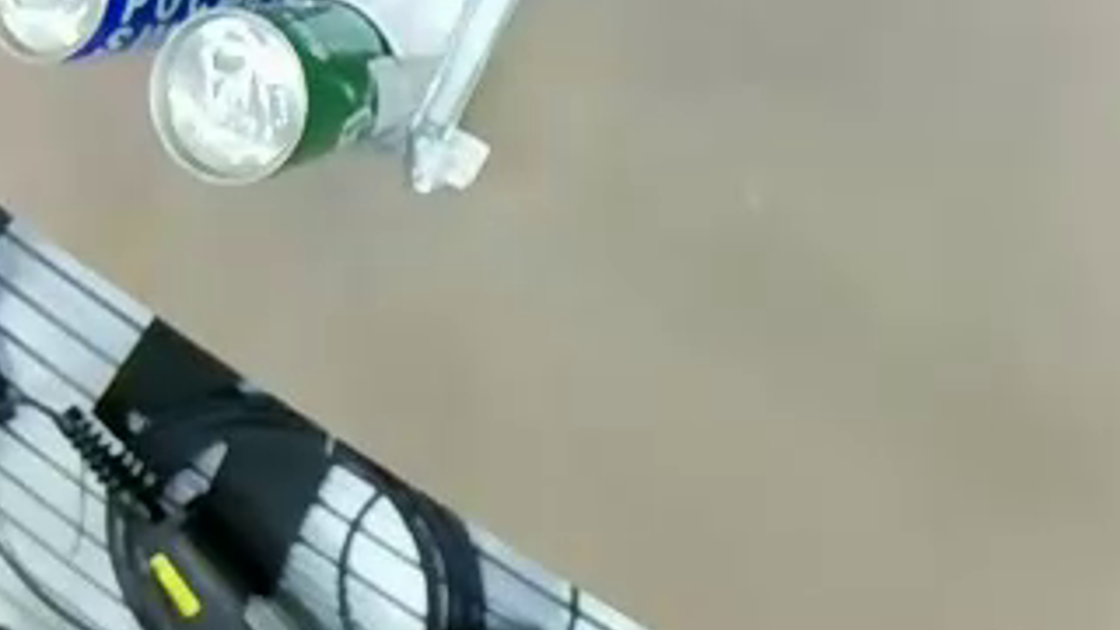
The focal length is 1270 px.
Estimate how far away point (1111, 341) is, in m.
0.472
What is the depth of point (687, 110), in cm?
47.9
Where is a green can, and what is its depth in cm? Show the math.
Pixel: (260, 92)
Opposite edges: (253, 8), (304, 160)
Apparent size = sqrt((304 - 253)**2 + (160 - 8)**2) = 160 px
Real size ~ 4.7 cm
Distance from the camera = focal length * real size / apparent size = 1270 * 4.7 / 160 = 37.3 cm
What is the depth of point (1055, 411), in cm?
48.2
